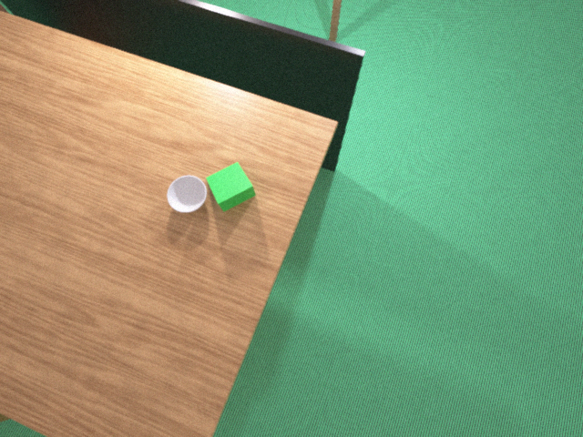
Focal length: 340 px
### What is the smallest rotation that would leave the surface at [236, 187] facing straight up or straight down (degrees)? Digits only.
31

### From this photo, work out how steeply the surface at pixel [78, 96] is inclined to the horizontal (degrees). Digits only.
0

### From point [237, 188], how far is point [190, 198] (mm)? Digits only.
169

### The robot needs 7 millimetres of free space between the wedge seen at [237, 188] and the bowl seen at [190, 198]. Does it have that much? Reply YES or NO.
YES

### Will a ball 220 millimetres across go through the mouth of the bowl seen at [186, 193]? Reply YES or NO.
NO

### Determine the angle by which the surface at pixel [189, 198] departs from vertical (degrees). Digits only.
90

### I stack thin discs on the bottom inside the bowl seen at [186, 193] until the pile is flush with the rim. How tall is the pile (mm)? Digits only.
37

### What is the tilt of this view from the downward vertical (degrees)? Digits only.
16

